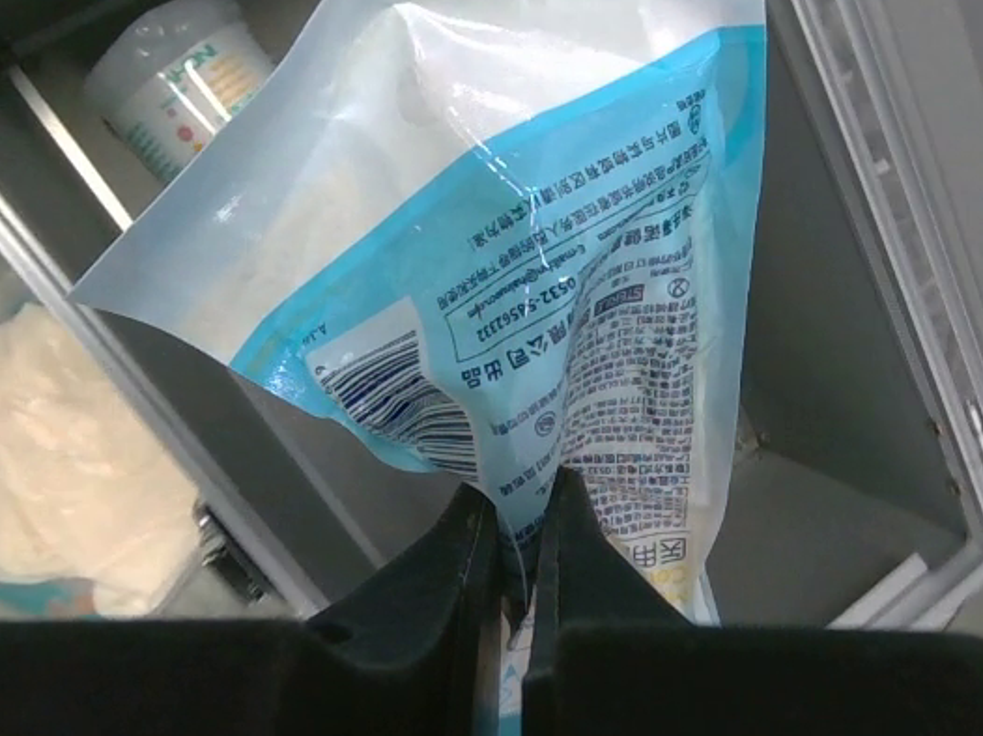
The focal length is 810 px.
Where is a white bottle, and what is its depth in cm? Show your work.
Position in the image: (180, 73)
Opposite edges: (118, 135), (241, 13)
Size in pixels = sqrt((241 - 118)**2 + (135 - 13)**2) = 173 px
Actual size ~ 4.3 cm
Depth = focal length * actual size / size in pixels = 810 * 4.3 / 173 = 20.1 cm
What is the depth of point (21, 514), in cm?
23.3
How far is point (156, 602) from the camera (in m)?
0.254
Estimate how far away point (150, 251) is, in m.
0.102
